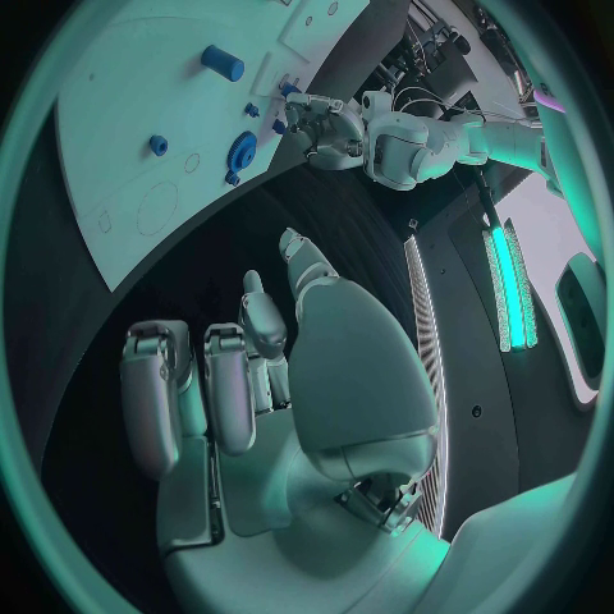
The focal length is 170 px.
Depth-wise, the spot at [406, 280] or the spot at [164, 242]: which comes first? Tell me briefly.
=> The spot at [164, 242] is closest.
Could you tell me how far apart the spot at [425, 280] and the spot at [409, 237] really are? Tell me briefly.
=> That's roughly 100cm.
I'd like to know the distance between the spot at [164, 242] and the spot at [398, 236]. Tell me briefly.
=> About 302cm.
Which one is more in the foreground, the spot at [409, 237] or the spot at [425, 280]? Tell me briefly.
=> Should be the spot at [425, 280].
Would you say the spot at [398, 236] or the spot at [246, 174] is farther from the camera? Tell me briefly.
=> The spot at [398, 236] is the farther one.
Are the camera and the spot at [225, 151] less than 10cm apart? (Y/N)
=> N
